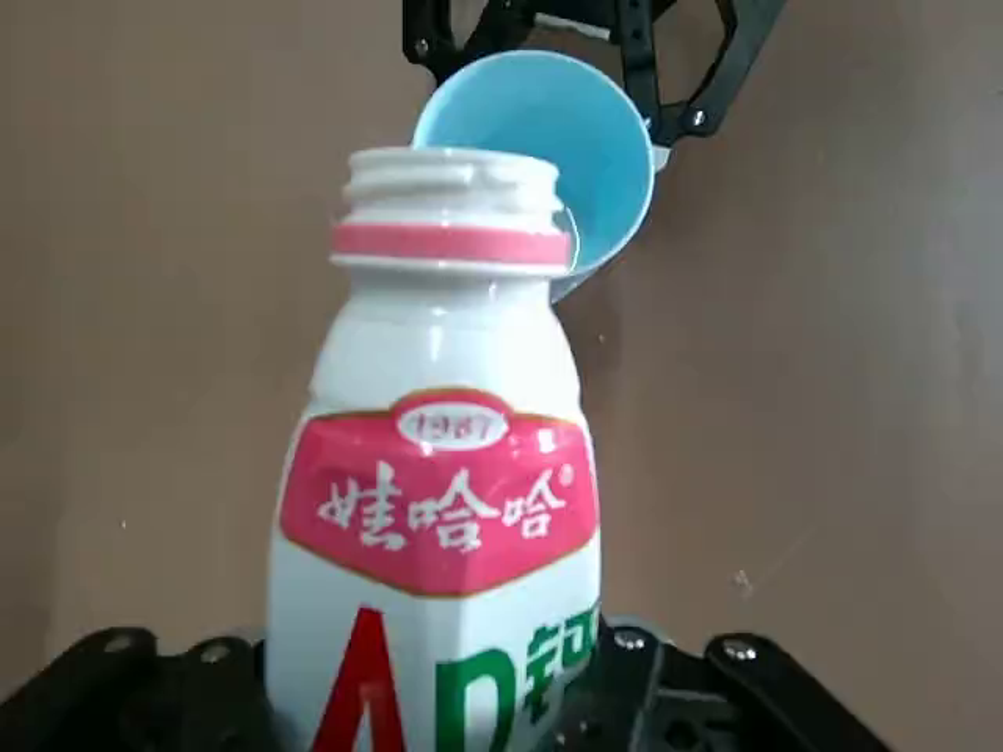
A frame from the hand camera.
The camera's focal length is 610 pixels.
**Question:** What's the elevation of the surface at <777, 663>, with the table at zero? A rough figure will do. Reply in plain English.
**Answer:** Its height is 16 cm.

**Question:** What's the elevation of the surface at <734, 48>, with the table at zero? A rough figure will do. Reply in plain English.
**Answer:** Its height is 6 cm.

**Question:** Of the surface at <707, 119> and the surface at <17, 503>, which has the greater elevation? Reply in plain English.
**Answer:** The surface at <707, 119> is higher.

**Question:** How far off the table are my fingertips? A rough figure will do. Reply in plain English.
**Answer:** I'd estimate 10 cm.

